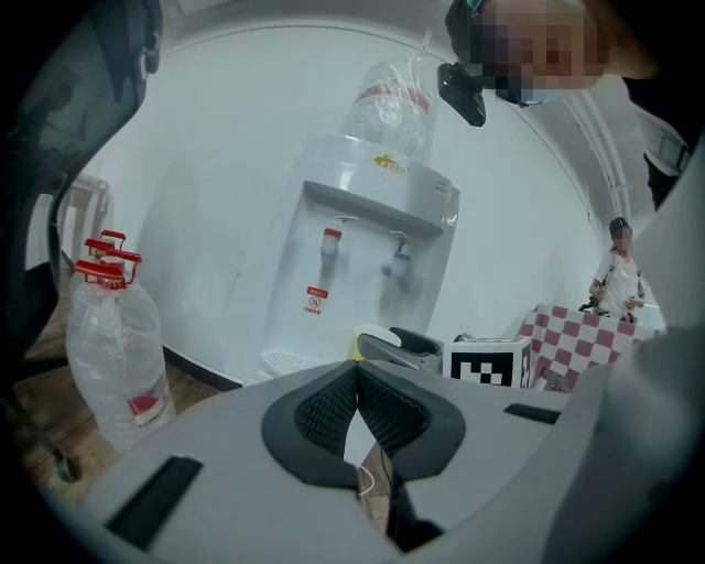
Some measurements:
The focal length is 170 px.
distance camera the spot at pixel <234, 217> 0.463 meters
Depth-wise, which is further back, the spot at pixel <472, 227> or the spot at pixel <292, 366>? the spot at pixel <472, 227>
How much distance separates the camera from the spot at pixel <340, 152>? 0.216 meters
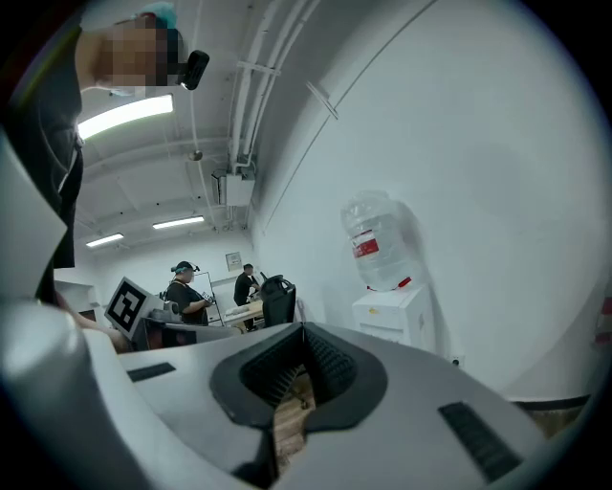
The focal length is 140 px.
distance camera the spot at pixel <338, 138> 0.890 meters
Depth-wise, which is further back, the spot at pixel <434, 293> or the spot at pixel <183, 220>? the spot at pixel <183, 220>
How much distance separates the camera from the spot at pixel <271, 208>? 2.315 meters
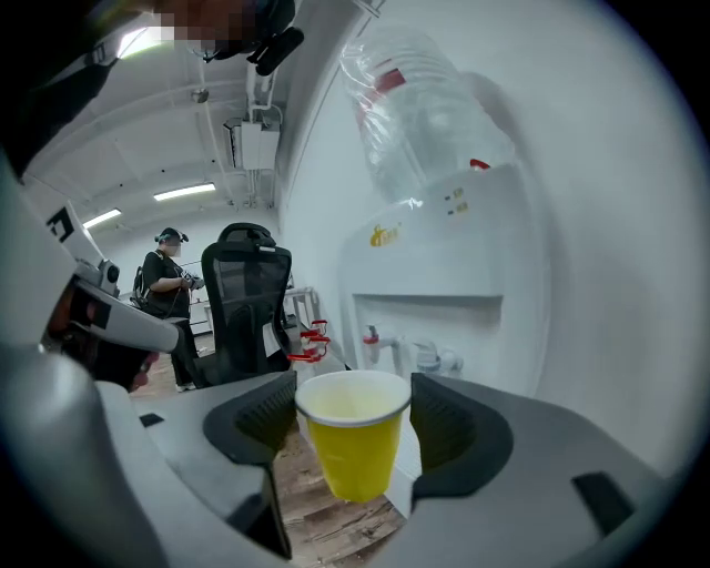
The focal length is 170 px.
distance camera the spot at pixel <283, 362> 0.781 meters
Depth-wise, which is further back, the spot at pixel <246, 184> or the spot at pixel <373, 307>? the spot at pixel <246, 184>
How much distance separates the camera from the spot at pixel <468, 300>? 0.136 meters
